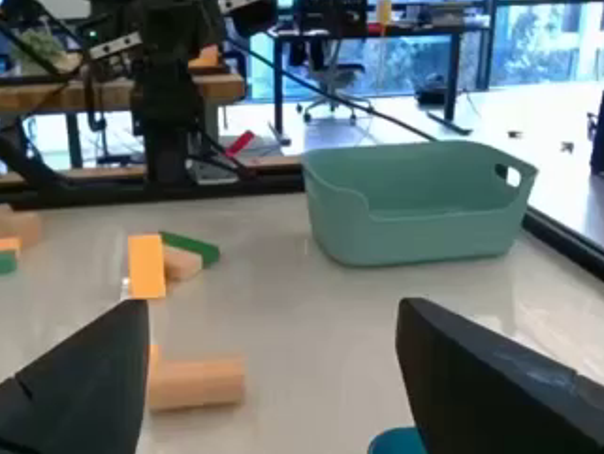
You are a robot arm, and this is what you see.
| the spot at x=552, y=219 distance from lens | 65 centimeters. |
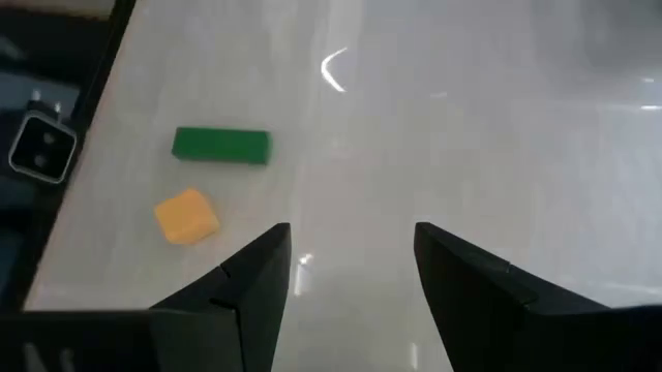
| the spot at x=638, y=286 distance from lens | 23 centimeters. |
